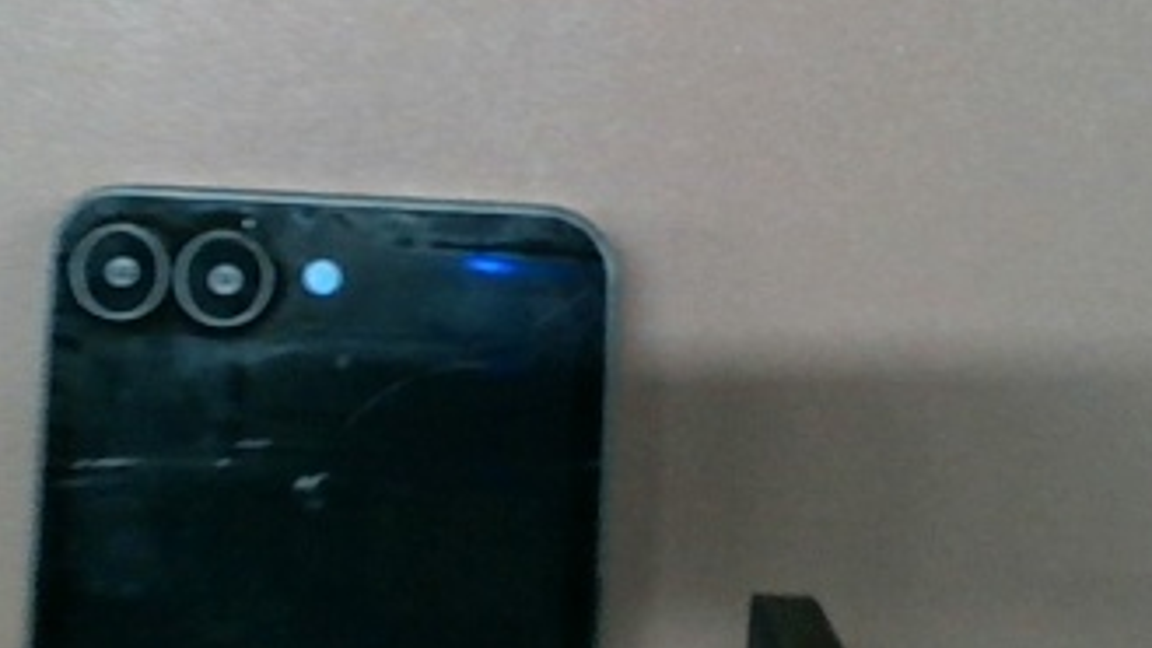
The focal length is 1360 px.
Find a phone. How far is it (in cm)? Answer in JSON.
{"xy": [313, 611], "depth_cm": 17.1}
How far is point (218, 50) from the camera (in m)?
0.19
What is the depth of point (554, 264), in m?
0.17
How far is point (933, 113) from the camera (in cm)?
18.0
